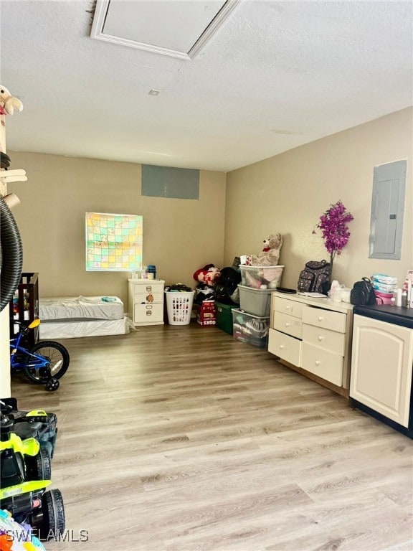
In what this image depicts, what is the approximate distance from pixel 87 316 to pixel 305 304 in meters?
2.90

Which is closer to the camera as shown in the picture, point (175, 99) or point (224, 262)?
point (175, 99)

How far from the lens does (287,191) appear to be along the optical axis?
15.3ft

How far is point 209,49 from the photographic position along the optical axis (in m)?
2.25

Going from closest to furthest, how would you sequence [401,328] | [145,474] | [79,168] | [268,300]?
[145,474] → [401,328] → [268,300] → [79,168]

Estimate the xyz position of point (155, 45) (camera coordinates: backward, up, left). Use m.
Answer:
(-2.21, 1.37, 0.31)

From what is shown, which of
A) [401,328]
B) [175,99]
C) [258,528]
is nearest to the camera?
[258,528]

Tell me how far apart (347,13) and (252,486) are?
2.49m

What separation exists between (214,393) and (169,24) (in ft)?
8.67

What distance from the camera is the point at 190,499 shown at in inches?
73.5

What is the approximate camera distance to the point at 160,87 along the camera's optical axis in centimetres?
284

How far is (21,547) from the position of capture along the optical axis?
1.13 metres

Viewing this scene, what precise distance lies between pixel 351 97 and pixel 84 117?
2.43 metres

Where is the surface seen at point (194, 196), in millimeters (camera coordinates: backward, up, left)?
(-6215, 1320, 199)

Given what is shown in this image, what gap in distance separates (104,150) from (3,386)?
376 cm

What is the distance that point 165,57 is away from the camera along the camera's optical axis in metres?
2.37

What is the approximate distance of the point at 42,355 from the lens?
3510 mm

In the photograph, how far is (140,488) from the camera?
1.94 m

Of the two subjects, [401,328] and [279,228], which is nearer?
[401,328]

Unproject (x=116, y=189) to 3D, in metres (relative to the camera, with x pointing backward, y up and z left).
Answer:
(-5.75, 1.33, 1.40)

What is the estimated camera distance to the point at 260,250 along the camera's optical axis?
5.31 meters

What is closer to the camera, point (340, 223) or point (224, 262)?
point (340, 223)

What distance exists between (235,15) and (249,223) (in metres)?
3.80
